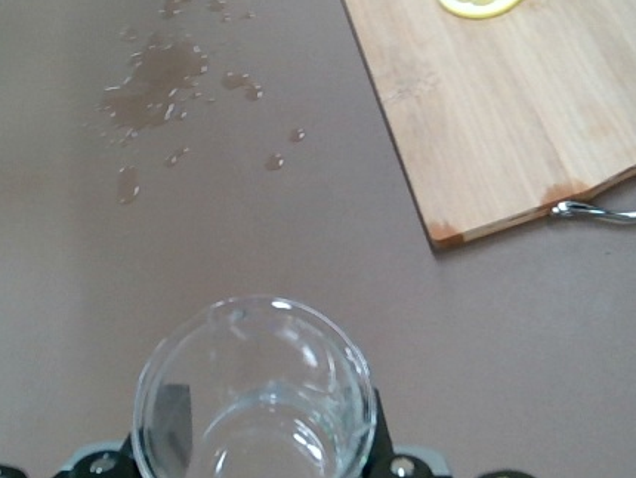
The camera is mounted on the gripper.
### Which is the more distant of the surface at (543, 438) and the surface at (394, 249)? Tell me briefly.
The surface at (394, 249) is more distant.

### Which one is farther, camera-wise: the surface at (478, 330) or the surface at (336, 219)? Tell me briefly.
My answer is the surface at (336, 219).

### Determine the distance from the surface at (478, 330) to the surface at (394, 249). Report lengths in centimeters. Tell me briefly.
Roughly 6.2 cm in a straight line.

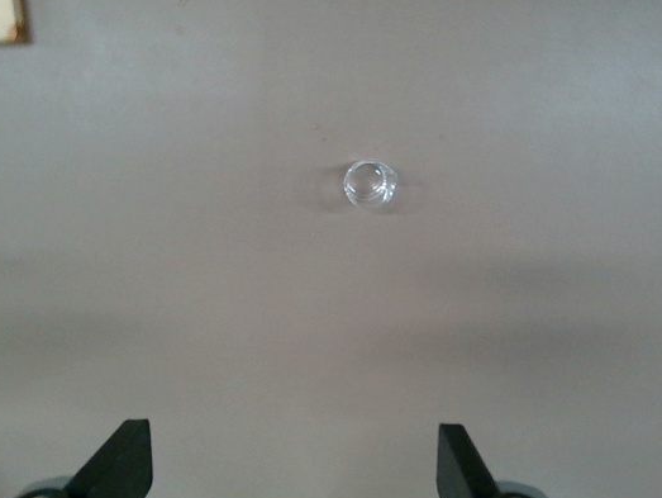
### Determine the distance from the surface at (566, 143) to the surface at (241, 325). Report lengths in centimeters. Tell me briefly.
Roughly 40.8 cm in a straight line.

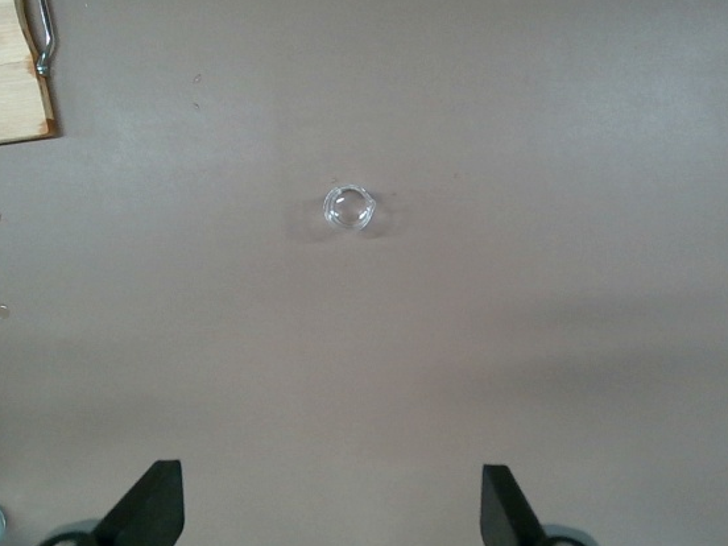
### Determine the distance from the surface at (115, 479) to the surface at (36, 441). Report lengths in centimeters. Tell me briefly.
Roughly 10.6 cm in a straight line.

